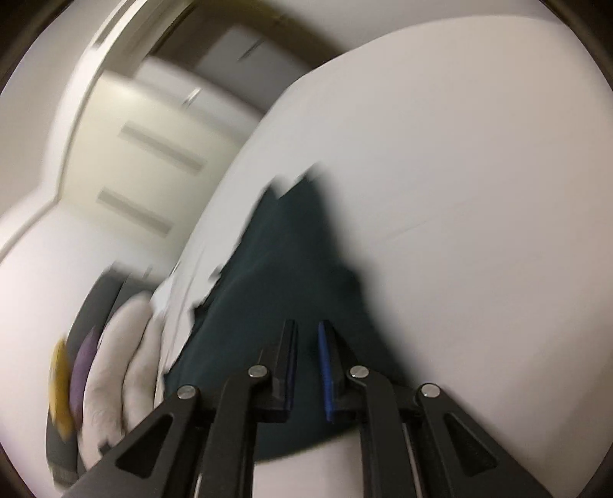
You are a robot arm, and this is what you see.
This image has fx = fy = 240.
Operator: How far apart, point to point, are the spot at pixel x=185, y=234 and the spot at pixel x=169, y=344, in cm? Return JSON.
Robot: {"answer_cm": 208.8}
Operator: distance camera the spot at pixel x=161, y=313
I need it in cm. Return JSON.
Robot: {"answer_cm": 101.6}
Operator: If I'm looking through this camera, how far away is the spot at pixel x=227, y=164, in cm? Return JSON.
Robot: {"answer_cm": 215.9}
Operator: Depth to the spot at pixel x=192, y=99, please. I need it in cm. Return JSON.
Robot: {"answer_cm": 193.2}
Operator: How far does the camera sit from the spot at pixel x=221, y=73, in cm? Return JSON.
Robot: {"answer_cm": 224.1}
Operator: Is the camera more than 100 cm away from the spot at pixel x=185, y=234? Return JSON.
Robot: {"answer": true}
